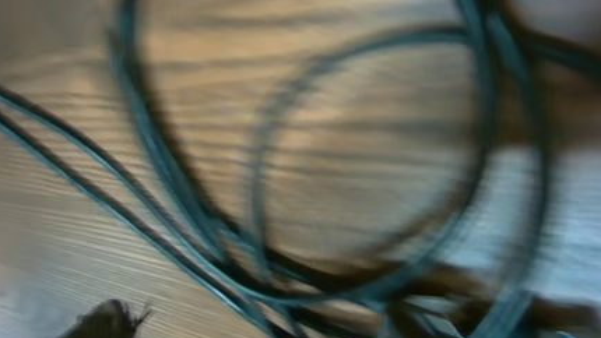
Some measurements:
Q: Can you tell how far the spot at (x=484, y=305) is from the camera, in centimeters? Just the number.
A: 13.4
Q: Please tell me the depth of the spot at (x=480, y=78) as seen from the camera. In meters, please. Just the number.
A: 0.110
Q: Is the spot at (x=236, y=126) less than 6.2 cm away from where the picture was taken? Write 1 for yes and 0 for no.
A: 0
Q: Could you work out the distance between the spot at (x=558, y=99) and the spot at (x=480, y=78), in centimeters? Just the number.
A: 1.7
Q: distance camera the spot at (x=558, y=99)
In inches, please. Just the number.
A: 4.1
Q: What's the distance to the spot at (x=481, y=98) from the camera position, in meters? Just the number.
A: 0.112
